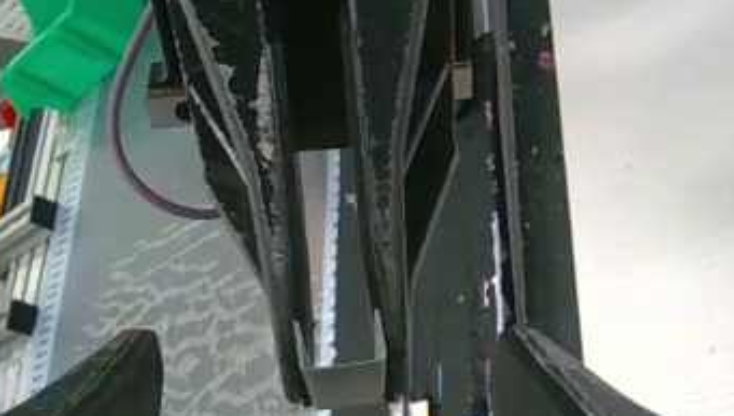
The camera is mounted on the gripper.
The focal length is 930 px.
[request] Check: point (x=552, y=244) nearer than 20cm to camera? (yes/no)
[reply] no
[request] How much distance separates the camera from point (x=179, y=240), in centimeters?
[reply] I'd say 69.3cm.
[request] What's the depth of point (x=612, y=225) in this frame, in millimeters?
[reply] About 429mm.
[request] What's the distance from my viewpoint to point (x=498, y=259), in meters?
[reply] About 0.468m from the camera.
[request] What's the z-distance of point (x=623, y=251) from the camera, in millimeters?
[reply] Estimated at 420mm.
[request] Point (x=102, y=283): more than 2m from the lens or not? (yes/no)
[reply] no
